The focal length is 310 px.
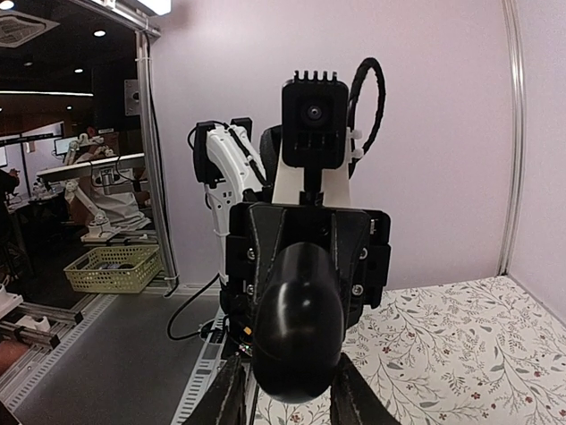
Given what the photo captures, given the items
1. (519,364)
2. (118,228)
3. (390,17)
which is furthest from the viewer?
(118,228)

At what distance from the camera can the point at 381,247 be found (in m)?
0.17

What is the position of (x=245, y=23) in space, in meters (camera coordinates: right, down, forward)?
(-0.093, -0.467, 0.654)

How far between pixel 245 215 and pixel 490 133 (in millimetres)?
827

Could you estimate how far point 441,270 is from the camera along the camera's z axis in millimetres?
815

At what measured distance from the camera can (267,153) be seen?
0.864 ft

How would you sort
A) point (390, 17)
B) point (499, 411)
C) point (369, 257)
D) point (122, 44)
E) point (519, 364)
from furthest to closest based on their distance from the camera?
1. point (122, 44)
2. point (390, 17)
3. point (519, 364)
4. point (499, 411)
5. point (369, 257)

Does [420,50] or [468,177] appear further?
[468,177]

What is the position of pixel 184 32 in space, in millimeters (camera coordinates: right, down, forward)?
(-253, -462, 664)

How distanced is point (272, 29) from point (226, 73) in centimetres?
15.8

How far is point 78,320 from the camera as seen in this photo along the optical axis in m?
0.65

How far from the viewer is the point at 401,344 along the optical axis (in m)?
0.56

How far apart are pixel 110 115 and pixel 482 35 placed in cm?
109.3

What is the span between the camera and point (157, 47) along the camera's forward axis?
2.222ft

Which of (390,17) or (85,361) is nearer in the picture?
(85,361)

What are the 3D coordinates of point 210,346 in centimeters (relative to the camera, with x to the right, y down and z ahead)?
(-15.4, 28.5, 59.5)

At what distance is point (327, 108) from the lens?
152 millimetres

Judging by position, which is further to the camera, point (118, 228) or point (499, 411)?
point (118, 228)

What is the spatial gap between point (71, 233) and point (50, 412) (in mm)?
4029

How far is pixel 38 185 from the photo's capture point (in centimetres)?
283.9

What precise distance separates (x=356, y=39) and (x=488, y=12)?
0.43 metres

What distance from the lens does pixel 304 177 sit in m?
0.18

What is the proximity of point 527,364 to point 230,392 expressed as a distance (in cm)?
64.5
